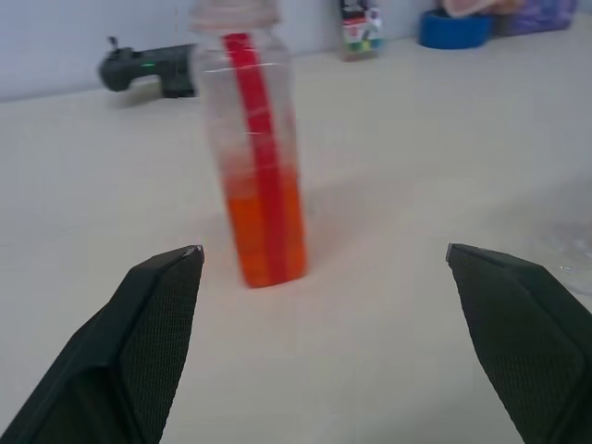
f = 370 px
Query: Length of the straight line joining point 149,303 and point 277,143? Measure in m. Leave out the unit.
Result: 0.115
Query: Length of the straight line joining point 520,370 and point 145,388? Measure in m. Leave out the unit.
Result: 0.072
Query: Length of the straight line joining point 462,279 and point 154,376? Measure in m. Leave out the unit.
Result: 0.077
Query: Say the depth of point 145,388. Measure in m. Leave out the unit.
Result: 0.066
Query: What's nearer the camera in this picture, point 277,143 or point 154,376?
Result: point 154,376
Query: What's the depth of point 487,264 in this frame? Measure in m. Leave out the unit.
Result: 0.084
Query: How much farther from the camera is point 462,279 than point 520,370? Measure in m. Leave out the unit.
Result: 0.025
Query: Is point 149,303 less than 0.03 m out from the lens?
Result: No.
